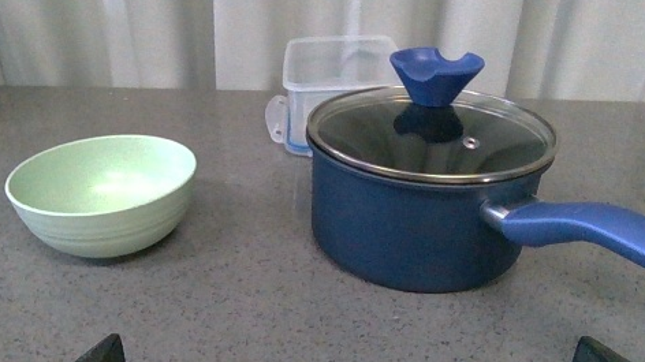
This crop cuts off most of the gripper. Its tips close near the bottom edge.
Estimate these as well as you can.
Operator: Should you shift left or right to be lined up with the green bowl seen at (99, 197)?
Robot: left
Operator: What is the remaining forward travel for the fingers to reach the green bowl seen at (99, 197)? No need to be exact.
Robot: roughly 32 centimetres
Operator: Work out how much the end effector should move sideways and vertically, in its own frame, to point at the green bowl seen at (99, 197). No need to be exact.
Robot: left 17 centimetres, down 13 centimetres
